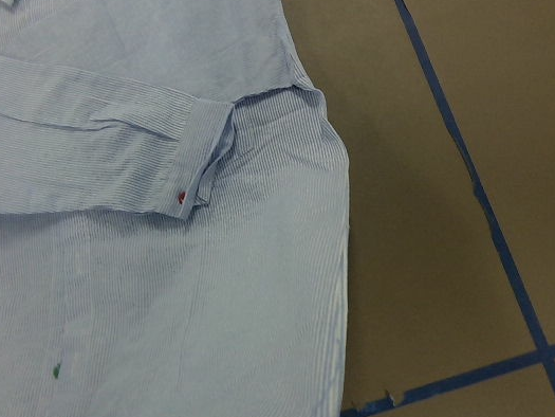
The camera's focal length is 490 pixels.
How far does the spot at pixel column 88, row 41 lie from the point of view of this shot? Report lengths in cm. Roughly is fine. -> 50 cm
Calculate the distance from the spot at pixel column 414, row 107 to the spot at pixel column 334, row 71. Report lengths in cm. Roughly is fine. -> 8 cm
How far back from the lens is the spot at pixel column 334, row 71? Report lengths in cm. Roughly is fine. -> 46 cm
